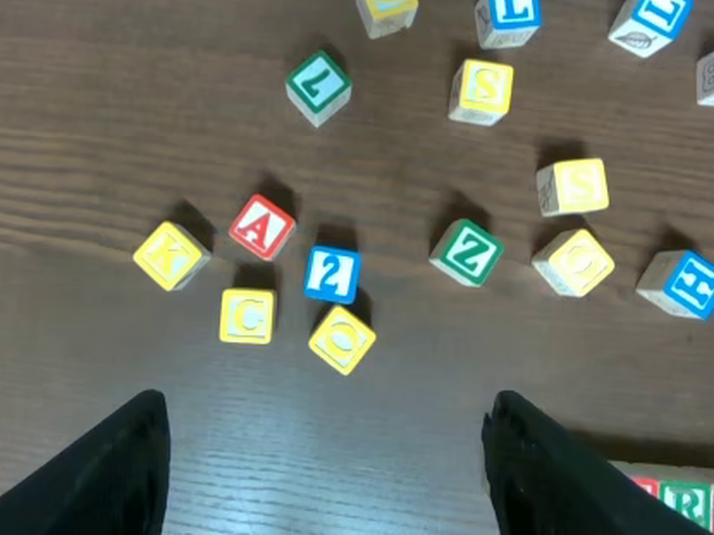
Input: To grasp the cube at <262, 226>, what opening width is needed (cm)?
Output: 3.2
